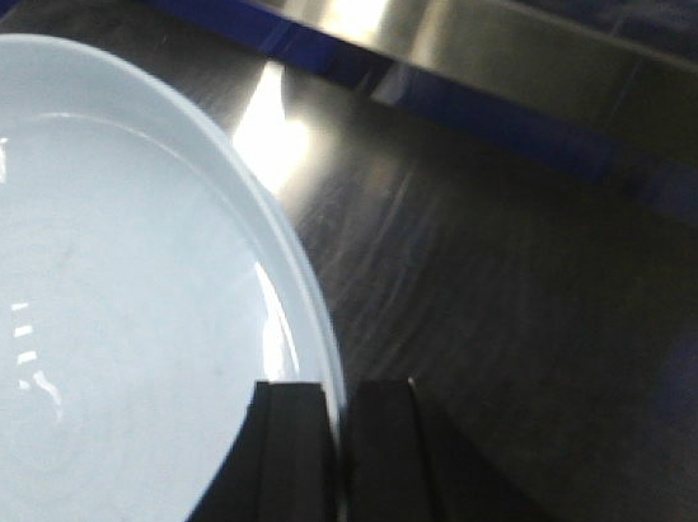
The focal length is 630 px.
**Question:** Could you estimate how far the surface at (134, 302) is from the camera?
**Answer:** about 15.2 cm

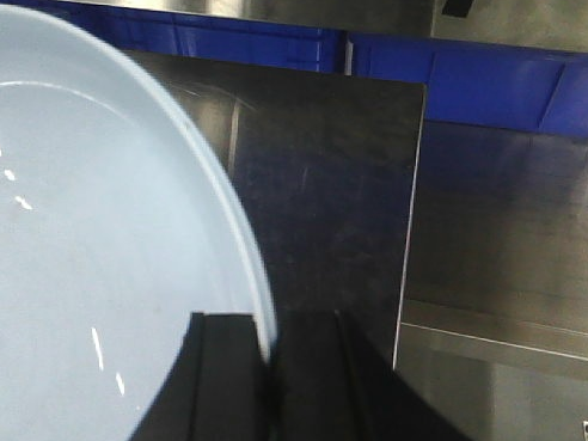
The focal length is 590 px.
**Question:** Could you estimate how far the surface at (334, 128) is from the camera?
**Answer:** about 45.1 cm

